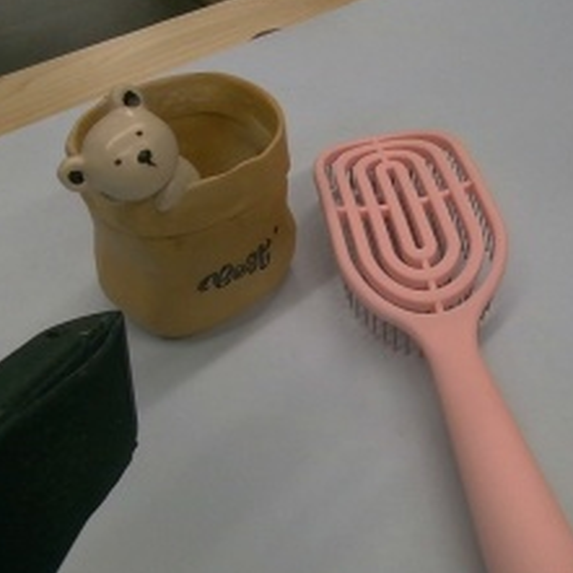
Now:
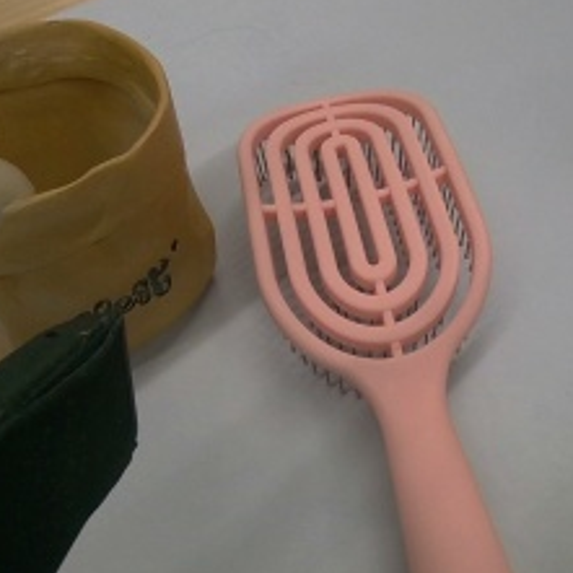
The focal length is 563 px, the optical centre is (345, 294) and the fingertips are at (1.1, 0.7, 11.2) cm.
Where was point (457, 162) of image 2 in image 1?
[480, 177]
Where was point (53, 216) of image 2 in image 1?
[213, 194]
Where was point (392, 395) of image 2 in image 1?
[438, 341]
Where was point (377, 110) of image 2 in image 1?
[416, 143]
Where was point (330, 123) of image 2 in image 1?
[380, 153]
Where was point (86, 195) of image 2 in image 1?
[235, 181]
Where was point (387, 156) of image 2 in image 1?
[426, 175]
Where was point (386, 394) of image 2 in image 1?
[433, 340]
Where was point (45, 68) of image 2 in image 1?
[188, 105]
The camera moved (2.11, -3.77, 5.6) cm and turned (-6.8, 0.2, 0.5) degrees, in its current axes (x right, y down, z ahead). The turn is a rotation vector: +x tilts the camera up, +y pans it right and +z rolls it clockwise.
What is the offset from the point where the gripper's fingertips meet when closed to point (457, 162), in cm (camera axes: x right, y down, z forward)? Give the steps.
In image 1: (480, 177)
Lens distortion: small
With the camera's turn undone = (480, 177) rotated by (6.8, -0.2, -0.5) degrees = (481, 104)
Shift in y = 104 − 162 = -58 px
Pixels from centre = 104 − 294 = -190 px
Depth = (focal length × move down − pixels from centre × move ahead) / shift = (563 × (-3.77) − (-190) × 5.6) / (-58) = (-2122.51 − (-1064)) / (-58) = -1058.51 / (-58) = 18.3 cm
Right of the camera = (x − centre x) × depth / focal length = (457 − 345) × 18.3 / 563 = 3.6 cm
Down from the camera = (y − centre y) × depth / focal length = (162 − 294) × 18.3 / 563 = -4.3 cm
Offset = (right, down, depth) − fingertips = (3.6, -4.3, 18.3) − (1.1, 0.7, 11.2) = (2.5, -5.0, 7.1) cm
Would closing now pinch that exact spot? no
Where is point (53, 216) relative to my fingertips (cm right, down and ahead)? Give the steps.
In image 1: (213, 194)
Lens distortion: small
With the camera's turn undone = (213, 194) rotated by (6.8, -0.2, -0.5) degrees = (206, 124)
Shift in x = 206 − 53 = 153 px
Pixels from centre = 206 − 345 = -139 px
Depth = (focal length × move right − pixels from centre × move ahead) / shift = (563 × 2.11 − (-139) × 5.6) / 153 = (1187.93 − (-778.4)) / 153 = 1966.33 / 153 = 12.9 cm
Right of the camera = (x − centre x) × depth / focal length = (53 − 345) × 12.9 / 563 = -6.7 cm
Down from the camera = (y − centre y) × depth / focal length = (216 − 294) × 12.9 / 563 = -1.8 cm
Offset = (right, down, depth) − fingertips = (-6.7, -1.8, 12.9) − (1.1, 0.7, 11.2) = (-7.8, -2.5, 1.7) cm
Would closing now pinch that exact spot? no
